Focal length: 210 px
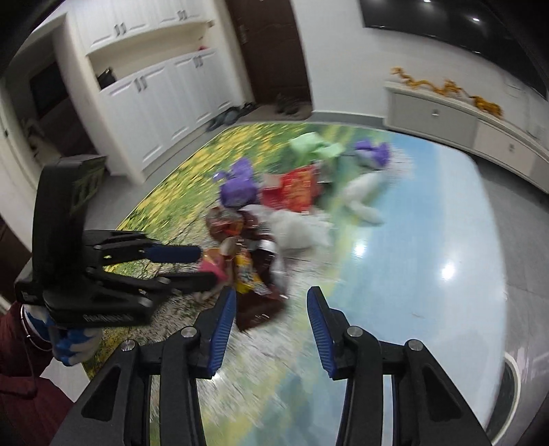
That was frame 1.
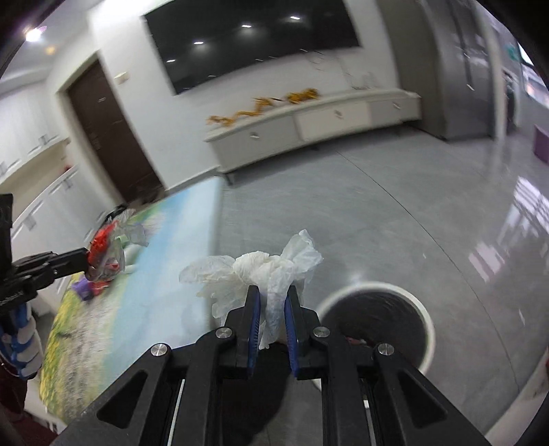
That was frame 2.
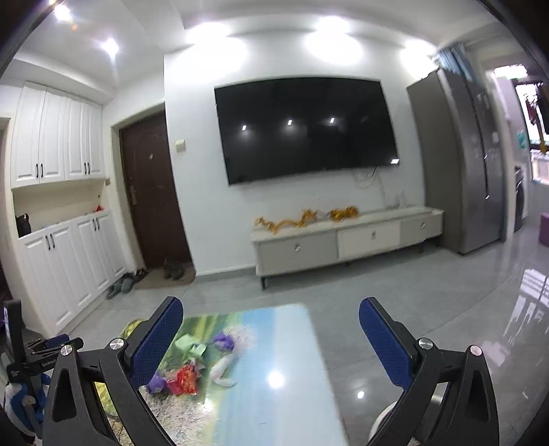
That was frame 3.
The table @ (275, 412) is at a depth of 25.9 cm.
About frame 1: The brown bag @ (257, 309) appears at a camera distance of 15.7 cm.
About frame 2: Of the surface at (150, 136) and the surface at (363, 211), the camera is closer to the surface at (363, 211).
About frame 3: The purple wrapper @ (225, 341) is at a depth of 41.3 cm.
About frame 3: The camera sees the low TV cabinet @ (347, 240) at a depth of 156.0 cm.
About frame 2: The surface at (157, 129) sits 139.2 cm from the camera.
